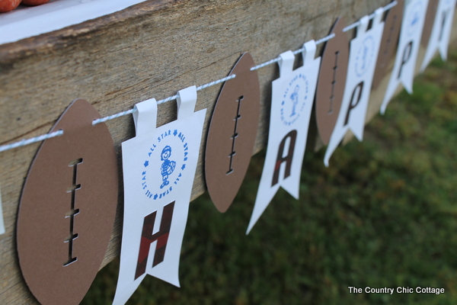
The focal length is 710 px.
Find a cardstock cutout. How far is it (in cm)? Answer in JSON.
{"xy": [287, 127], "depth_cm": 64.7}
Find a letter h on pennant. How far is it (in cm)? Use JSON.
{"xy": [154, 238], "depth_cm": 54.8}
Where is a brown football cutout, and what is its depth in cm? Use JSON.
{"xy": [232, 133], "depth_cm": 59.2}
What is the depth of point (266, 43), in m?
0.589
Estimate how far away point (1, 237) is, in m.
0.444
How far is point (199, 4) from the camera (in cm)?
50.9
